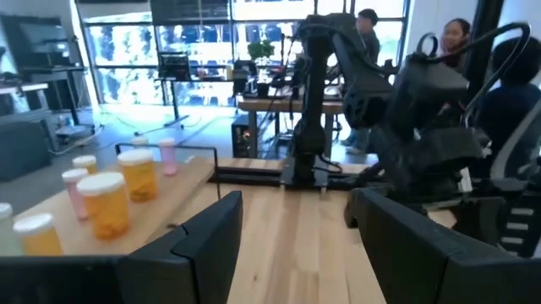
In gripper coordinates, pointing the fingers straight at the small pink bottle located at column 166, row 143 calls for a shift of 19.0 cm to the left and 8.3 cm down.
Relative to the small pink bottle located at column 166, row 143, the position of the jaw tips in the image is lower.
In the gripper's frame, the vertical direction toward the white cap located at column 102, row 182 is down.
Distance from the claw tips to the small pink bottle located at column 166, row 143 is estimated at 39.6 cm.
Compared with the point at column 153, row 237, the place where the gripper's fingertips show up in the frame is higher.
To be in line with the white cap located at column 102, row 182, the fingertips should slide 19.6 cm to the left.
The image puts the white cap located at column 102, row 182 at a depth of 29.5 cm.
